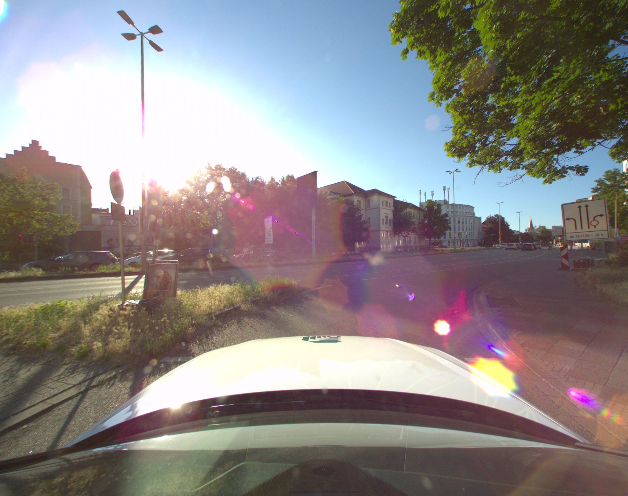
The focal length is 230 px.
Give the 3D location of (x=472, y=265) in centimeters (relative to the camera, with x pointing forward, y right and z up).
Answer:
(1651, 1082, -129)

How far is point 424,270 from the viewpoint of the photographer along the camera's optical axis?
14089mm

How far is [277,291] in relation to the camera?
23.9 ft

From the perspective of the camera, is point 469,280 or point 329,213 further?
point 329,213

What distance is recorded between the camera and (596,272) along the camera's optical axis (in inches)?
354

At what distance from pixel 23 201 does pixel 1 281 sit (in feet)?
61.9

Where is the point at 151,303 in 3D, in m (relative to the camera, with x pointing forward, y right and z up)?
(4.59, -3.26, -1.11)

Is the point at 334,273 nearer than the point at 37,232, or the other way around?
the point at 334,273

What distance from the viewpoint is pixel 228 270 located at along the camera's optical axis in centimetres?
1476

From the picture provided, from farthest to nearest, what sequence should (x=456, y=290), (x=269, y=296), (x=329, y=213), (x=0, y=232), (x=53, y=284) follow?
(x=329, y=213) > (x=0, y=232) > (x=53, y=284) > (x=456, y=290) > (x=269, y=296)

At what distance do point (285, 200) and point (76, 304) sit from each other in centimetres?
3449

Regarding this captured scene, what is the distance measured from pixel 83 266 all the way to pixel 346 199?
123 ft

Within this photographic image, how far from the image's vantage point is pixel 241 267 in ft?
51.7

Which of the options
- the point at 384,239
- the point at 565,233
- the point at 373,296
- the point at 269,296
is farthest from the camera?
the point at 384,239

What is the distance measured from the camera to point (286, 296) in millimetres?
7324

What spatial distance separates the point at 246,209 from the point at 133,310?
37.6 metres

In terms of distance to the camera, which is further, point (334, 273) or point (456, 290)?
point (334, 273)

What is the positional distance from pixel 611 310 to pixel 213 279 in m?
12.7

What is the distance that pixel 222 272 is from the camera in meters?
13.7

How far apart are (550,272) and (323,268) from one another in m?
11.5

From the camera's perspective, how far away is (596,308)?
495 cm

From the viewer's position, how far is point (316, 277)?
36.3 feet

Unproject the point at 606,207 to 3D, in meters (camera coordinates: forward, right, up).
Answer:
(11.51, 14.10, 1.90)
